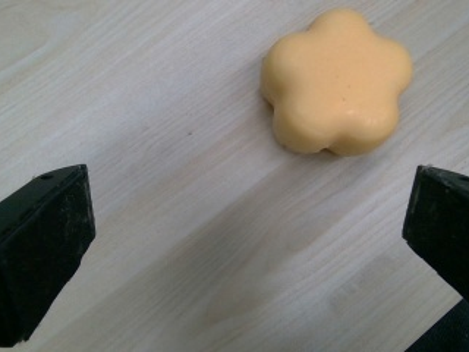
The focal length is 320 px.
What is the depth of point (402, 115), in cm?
16.6
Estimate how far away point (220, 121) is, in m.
0.161
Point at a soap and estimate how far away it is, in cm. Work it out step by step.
Position in the image: (336, 79)
Edges: (260, 82), (409, 82)
Size in pixels = 409 - 260 = 149 px
True size ≈ 6.4 cm
Depth = focal length * true size / size in pixels = 320 * 6.4 / 149 = 13.7 cm
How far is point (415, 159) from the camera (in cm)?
16.3
